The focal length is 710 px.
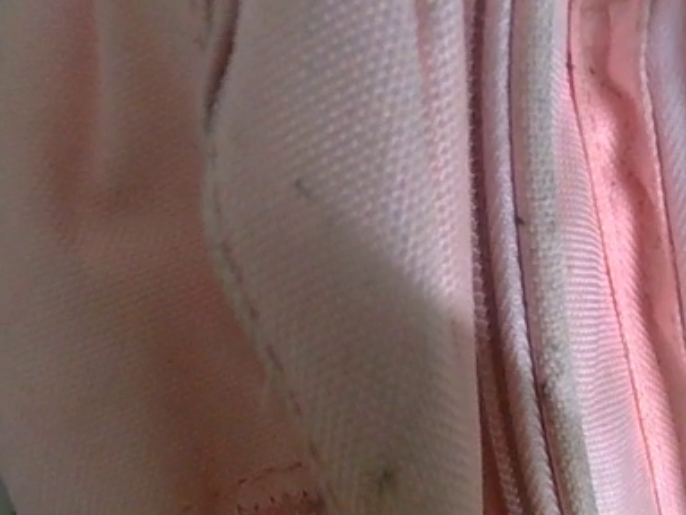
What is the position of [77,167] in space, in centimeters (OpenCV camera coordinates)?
(-3.2, -1.1, 9.2)

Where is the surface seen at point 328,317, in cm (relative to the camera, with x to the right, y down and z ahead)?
(-0.1, 0.5, 6.4)

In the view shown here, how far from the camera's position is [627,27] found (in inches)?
4.12

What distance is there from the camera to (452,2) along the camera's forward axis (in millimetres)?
69

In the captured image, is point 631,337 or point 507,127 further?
point 631,337

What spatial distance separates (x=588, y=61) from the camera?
0.347ft

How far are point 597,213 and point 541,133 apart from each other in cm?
2.6

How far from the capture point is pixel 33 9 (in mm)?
93

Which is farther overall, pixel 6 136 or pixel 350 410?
pixel 6 136

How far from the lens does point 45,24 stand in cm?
9.3

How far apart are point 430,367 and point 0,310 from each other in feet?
0.18

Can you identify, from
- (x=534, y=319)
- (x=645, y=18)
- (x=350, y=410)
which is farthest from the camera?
(x=645, y=18)

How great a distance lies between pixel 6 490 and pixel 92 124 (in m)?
0.05

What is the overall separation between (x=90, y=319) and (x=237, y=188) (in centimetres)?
3.5

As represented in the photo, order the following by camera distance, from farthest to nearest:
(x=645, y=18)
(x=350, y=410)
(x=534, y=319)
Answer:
1. (x=645, y=18)
2. (x=534, y=319)
3. (x=350, y=410)

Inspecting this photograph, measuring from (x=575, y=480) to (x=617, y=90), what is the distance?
5.9 cm

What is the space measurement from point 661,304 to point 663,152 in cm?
2.4

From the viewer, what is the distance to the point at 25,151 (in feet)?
0.30

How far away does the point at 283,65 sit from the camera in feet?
0.21

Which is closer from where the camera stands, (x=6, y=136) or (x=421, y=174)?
(x=421, y=174)

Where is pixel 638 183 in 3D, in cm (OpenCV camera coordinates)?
(4.6, -1.2, 10.6)

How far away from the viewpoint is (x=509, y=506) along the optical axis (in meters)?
0.08

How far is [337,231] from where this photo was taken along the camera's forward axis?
0.209ft
